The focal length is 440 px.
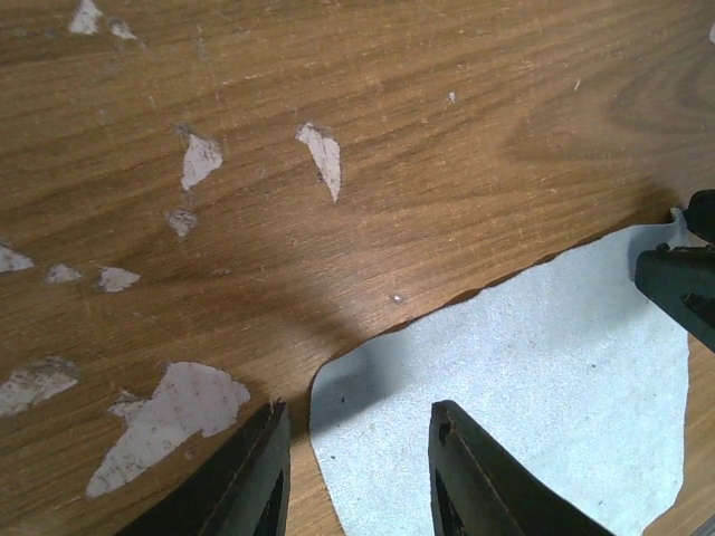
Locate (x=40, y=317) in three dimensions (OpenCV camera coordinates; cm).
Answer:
(-5.3, 0.8, 7.3)

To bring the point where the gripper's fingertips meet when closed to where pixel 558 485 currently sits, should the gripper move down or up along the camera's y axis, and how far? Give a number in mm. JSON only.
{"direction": "down", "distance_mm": 38}

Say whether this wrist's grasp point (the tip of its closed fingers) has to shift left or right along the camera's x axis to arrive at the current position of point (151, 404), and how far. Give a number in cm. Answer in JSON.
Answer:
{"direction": "left", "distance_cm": 4.0}

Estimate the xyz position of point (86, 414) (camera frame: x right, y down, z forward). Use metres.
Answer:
(-0.049, 0.026, 0.079)

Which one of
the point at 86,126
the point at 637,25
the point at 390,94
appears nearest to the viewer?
the point at 86,126

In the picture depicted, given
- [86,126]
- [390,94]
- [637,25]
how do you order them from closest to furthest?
[86,126] < [390,94] < [637,25]

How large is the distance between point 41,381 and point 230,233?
41 mm

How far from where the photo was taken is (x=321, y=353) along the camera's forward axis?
9.7 centimetres

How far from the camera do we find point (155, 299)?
8.0 centimetres

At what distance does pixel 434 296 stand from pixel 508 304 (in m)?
0.025

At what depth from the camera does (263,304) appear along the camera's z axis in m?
0.089

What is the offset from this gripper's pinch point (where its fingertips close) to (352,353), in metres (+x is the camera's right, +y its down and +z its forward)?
(-0.002, -0.016, 0.005)

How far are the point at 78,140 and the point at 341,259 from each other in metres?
0.052

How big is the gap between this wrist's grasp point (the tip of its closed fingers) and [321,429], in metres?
0.011

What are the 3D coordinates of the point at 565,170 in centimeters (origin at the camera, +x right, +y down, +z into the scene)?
(5.6, -2.7, 11.6)

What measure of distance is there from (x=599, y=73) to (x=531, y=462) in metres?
0.116

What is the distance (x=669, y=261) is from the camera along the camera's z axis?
123 mm

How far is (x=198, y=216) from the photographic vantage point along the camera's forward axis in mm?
80

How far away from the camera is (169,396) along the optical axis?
0.280 feet

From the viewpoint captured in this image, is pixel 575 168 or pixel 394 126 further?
pixel 575 168

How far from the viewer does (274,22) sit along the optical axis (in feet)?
0.256

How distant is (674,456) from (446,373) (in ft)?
0.437

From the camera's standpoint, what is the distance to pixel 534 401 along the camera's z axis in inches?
5.19

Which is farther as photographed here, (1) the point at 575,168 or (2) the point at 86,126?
(1) the point at 575,168

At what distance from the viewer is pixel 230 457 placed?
68 millimetres

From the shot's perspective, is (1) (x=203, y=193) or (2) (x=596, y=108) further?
(2) (x=596, y=108)

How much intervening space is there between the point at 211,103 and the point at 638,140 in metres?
0.118
